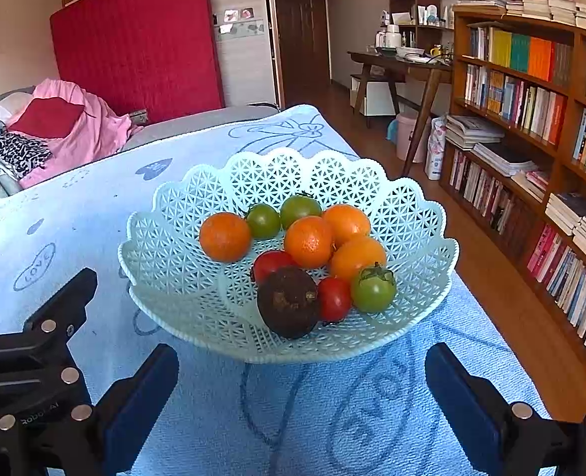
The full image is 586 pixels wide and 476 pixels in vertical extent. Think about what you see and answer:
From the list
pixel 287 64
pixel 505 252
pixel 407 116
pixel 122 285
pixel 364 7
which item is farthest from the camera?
pixel 287 64

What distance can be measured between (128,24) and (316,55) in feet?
11.206

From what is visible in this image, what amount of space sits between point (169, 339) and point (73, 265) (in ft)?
0.591

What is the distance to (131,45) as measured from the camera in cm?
230.6

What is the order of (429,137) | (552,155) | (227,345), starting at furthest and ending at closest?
(429,137), (552,155), (227,345)

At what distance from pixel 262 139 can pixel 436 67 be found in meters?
1.462

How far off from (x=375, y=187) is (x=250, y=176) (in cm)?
11.2

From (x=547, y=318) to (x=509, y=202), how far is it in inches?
22.74

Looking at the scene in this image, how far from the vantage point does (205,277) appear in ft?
0.718

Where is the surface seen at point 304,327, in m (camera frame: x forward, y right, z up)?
(0.168, 0.006, -0.050)

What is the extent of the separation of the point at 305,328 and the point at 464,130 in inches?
62.03

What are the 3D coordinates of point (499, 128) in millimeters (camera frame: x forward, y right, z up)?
(1342, 1123, 630)

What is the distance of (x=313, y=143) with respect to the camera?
1.408 feet

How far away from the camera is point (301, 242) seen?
0.682 feet

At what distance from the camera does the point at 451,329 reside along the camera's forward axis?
0.581 feet

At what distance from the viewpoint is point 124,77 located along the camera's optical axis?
8.087 ft

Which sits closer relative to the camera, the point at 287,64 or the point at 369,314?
the point at 369,314

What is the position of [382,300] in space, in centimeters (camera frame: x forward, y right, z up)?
(16.7, 5.0, -3.5)

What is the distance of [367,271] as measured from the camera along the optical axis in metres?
0.170

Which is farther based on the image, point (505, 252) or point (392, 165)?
point (392, 165)

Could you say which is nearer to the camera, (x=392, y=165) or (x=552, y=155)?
(x=552, y=155)

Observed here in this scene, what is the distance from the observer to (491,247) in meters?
1.267

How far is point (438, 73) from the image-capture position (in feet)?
4.510
